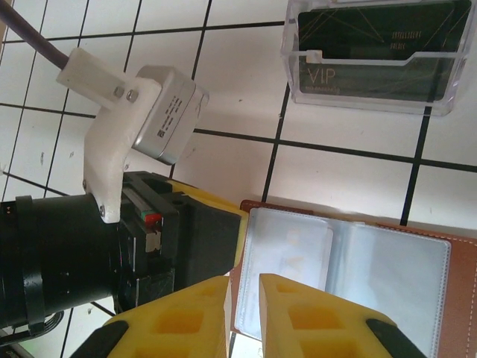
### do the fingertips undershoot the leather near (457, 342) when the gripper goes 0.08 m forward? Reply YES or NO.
NO

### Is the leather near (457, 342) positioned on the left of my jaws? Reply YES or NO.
NO

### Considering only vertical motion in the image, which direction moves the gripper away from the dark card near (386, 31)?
Down

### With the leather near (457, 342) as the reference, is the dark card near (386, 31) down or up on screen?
Up

